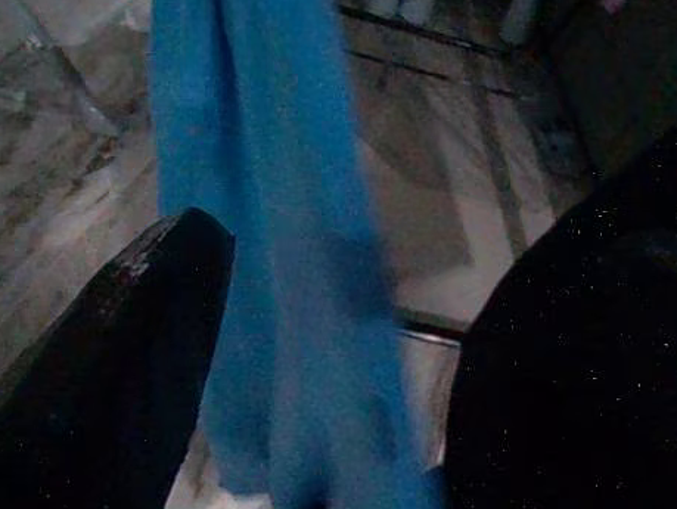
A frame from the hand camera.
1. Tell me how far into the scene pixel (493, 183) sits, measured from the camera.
It's roughly 109.5 cm from the lens.
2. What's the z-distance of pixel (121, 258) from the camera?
8.2 cm or so.
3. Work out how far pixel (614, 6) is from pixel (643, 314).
I get 107.6 cm.
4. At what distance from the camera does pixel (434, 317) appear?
Roughly 90.1 cm.
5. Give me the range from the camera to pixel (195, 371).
It's about 8.3 cm away.
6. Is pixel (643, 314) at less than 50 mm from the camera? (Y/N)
N
